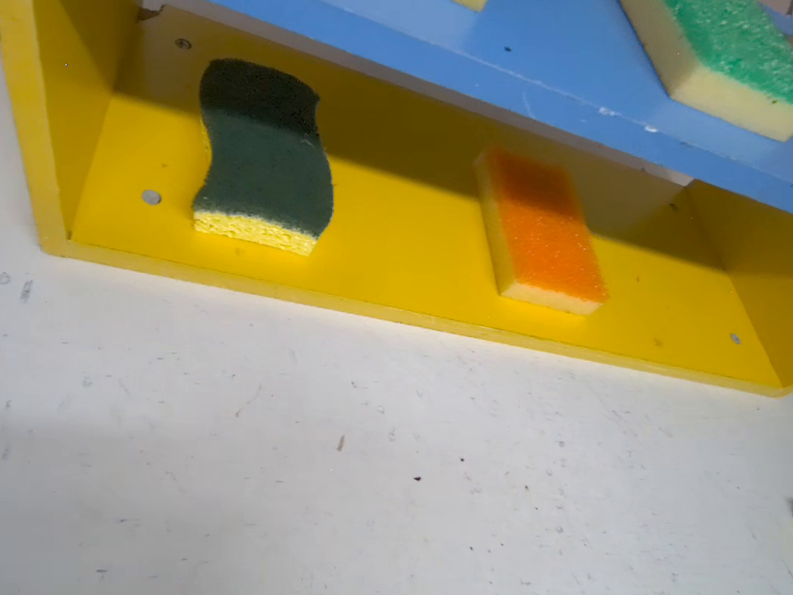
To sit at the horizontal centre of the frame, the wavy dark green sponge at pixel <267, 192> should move right.
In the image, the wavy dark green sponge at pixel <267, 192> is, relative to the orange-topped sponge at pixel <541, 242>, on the left.
